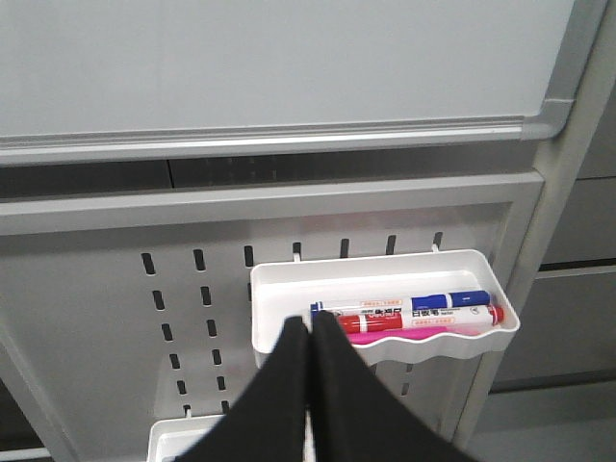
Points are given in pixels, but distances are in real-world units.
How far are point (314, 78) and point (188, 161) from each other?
10.2cm

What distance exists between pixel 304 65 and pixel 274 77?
0.019 metres

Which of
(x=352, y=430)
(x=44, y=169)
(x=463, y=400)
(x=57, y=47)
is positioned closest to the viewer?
(x=352, y=430)

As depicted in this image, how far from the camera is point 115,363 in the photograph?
43.7 centimetres

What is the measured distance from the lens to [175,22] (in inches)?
10.36

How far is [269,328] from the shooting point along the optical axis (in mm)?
356

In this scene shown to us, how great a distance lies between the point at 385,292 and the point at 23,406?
354 mm

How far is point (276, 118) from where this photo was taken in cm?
30.6

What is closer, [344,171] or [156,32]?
[156,32]

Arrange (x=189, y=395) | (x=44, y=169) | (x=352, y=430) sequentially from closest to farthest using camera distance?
(x=352, y=430), (x=44, y=169), (x=189, y=395)

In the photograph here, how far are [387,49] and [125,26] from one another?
0.151 metres

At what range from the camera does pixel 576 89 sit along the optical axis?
1.023ft

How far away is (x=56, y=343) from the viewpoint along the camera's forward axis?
0.409 metres

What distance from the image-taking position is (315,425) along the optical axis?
0.099m

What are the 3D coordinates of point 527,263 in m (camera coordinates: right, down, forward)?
(0.184, 0.036, 0.405)

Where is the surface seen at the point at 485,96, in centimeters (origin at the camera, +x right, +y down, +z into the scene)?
(11.5, -8.3, 31.6)

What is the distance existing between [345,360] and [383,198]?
0.884 feet

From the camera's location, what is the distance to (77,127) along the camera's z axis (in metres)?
0.292

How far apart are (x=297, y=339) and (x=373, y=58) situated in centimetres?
23.2

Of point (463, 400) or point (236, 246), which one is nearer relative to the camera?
point (236, 246)

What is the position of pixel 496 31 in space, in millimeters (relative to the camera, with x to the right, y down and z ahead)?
(112, -116, 290)

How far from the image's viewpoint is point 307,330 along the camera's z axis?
104 mm

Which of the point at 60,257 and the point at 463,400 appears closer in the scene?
the point at 60,257
